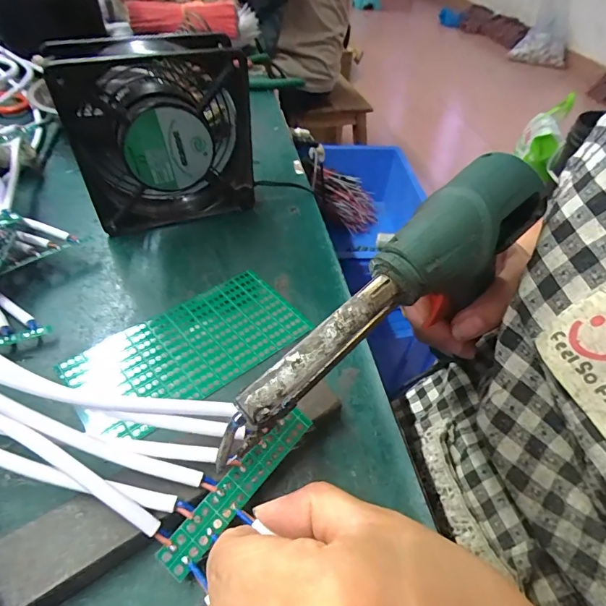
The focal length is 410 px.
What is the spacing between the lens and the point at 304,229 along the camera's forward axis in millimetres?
331

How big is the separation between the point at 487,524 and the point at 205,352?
0.20 meters

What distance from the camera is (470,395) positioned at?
0.32 metres

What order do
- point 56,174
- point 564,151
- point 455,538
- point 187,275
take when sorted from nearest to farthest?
1. point 455,538
2. point 187,275
3. point 56,174
4. point 564,151

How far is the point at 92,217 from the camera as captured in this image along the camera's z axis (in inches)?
12.85

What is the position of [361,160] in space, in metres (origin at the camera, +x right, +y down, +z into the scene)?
(0.169, -0.409, 1.175)

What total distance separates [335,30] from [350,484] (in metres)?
1.30

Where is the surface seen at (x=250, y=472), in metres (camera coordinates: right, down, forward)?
(-0.023, 0.073, 0.176)

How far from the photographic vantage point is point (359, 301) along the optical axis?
0.559ft

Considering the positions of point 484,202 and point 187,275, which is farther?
point 187,275

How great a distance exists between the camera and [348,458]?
0.664ft

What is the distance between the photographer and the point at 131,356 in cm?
23.5

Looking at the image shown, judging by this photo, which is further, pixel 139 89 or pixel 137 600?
pixel 139 89

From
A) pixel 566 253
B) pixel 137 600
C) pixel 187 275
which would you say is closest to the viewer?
pixel 137 600

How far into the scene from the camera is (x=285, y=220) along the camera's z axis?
33.9 cm

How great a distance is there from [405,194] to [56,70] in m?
1.10

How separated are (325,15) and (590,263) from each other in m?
1.20

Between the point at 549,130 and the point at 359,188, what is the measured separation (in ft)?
5.18

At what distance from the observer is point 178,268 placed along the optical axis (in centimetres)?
29.3

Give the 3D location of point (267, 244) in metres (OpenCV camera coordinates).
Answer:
(-0.028, -0.046, 0.318)

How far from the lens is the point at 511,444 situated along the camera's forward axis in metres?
0.20

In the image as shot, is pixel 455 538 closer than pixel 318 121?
Yes

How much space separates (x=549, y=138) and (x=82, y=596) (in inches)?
102.96
